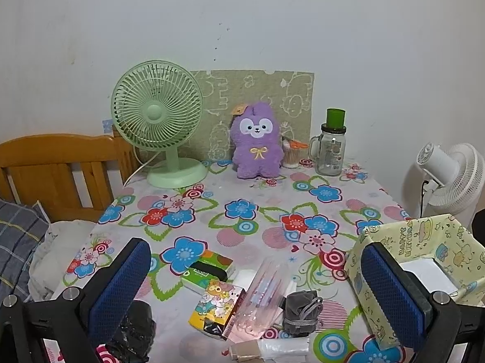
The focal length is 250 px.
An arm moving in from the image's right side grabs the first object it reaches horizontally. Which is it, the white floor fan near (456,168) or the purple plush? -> The white floor fan.
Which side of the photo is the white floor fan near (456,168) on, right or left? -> Right.
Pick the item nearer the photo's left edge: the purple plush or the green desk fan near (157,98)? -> The green desk fan.
